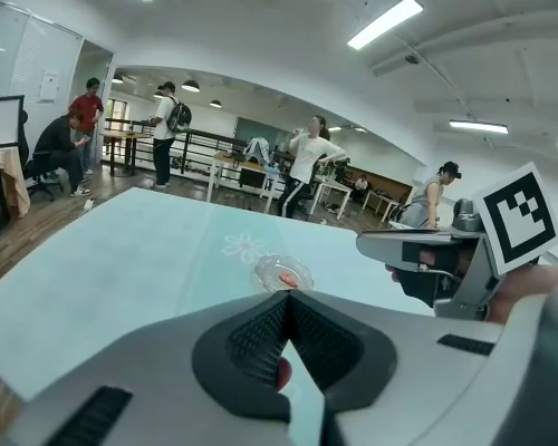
### How much is the distance from the plate @ (270,264) to point (288,122)?
approx. 5.24 m

### How much is the distance from point (386,154) to point (310,205)?
approx. 3.05 m

### How much is the distance from point (384,176) to point (169,180)?
approx. 5.35 m

